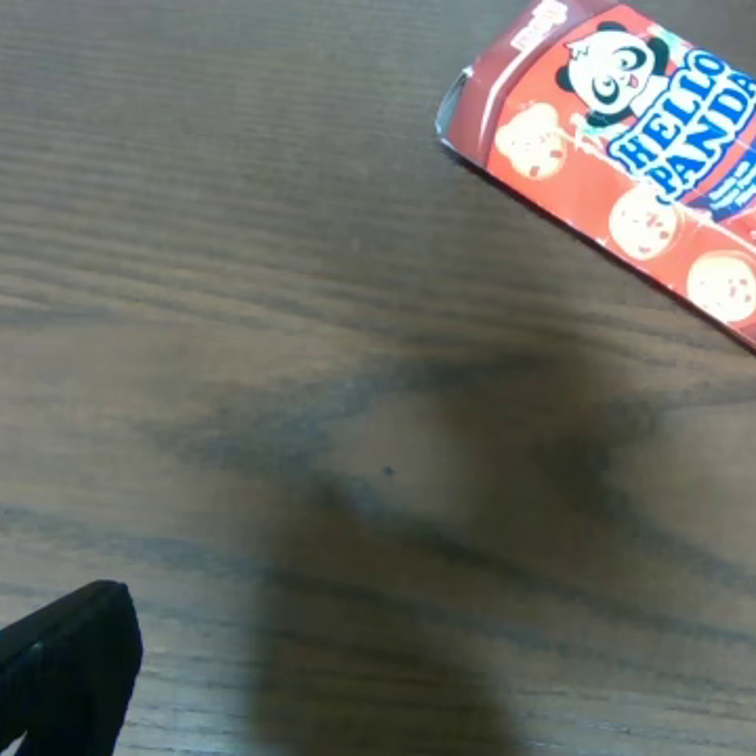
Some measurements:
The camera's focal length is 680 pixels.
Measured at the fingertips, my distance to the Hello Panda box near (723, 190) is 158 mm.
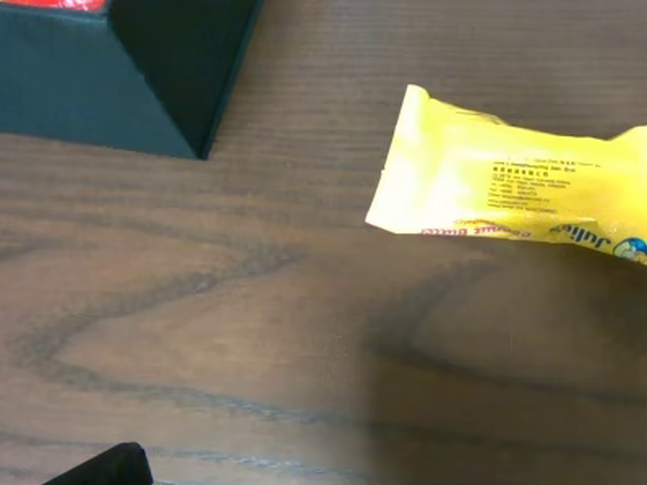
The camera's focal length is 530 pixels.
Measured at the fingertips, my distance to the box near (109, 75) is 179 mm.
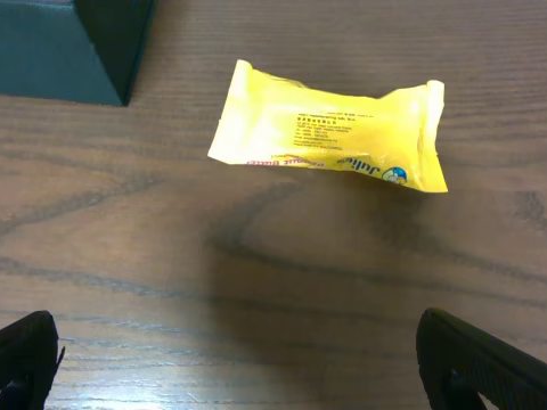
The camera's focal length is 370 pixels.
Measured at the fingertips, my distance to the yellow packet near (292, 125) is 137 mm.
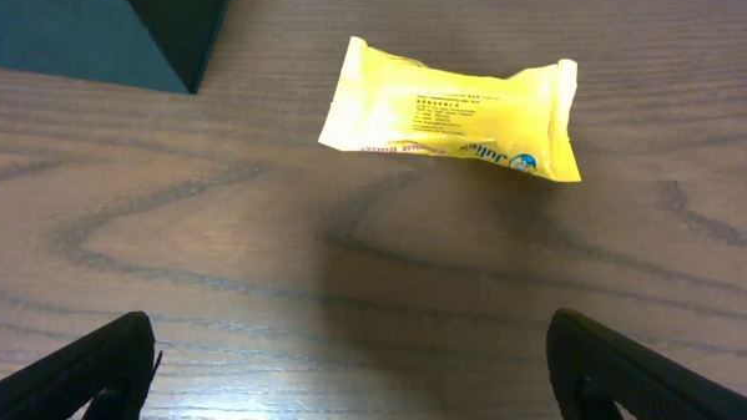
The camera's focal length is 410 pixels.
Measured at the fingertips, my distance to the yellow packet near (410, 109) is 137 mm.
